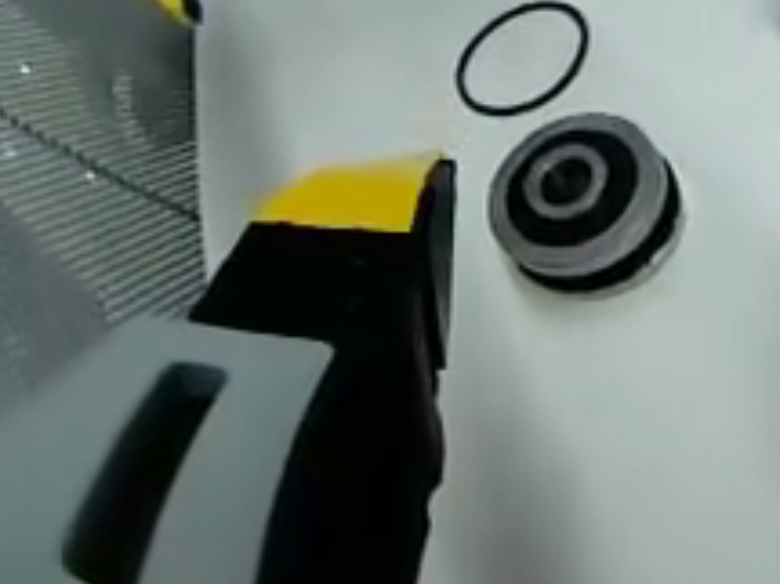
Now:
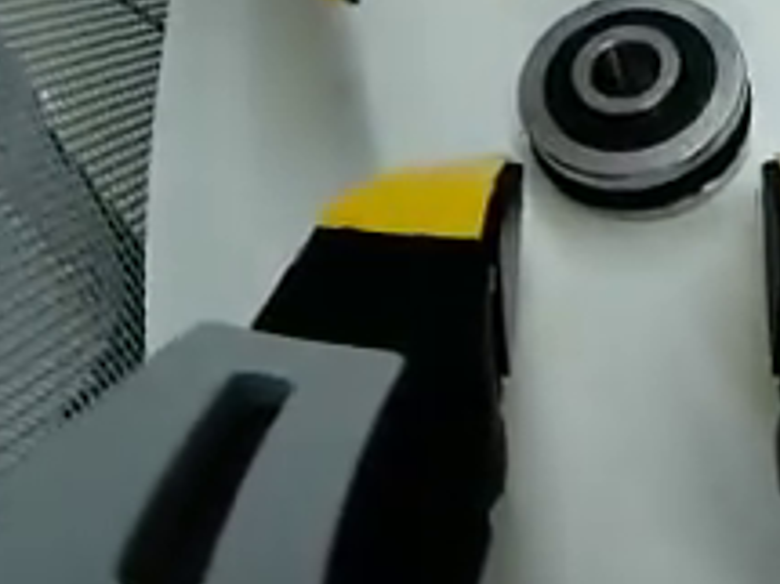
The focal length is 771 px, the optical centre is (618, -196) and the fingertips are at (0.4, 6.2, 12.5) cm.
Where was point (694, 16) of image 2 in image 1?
[617, 128]
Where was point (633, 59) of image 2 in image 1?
[571, 172]
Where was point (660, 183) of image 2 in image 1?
[607, 266]
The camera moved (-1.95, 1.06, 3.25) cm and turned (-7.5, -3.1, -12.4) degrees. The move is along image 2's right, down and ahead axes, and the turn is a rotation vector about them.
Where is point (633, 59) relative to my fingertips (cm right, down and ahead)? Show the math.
Same point in image 1: (571, 172)
Lens distortion: too large to triangulate
Estimated depth ~ 13.2 cm
Right of the camera = (x - centre x) * depth / focal length = (633 - 618) * 13.2 / 771 = 0.3 cm
Down from the camera = (y - centre y) * depth / focal length = (59 - (-196)) * 13.2 / 771 = 4.4 cm
From the fingertips = (right, down, depth) - fingertips = (0.3, 4.4, 13.2) - (0.4, 6.2, 12.5) = (-0.1, -1.8, 0.7) cm
Between the fingers? maybe
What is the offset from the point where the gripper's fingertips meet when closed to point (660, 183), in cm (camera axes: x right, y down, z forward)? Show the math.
Same point in image 1: (607, 266)
Lens distortion: too large to triangulate
Estimated depth ~ 11.8 cm
Right of the camera ~ 0.7 cm
Down from the camera ~ 6.3 cm
From the fingertips = (right, down, depth) - fingertips = (0.7, 6.3, 11.8) - (0.4, 6.2, 12.5) = (0.3, 0.1, -0.7) cm
Between the fingers? yes
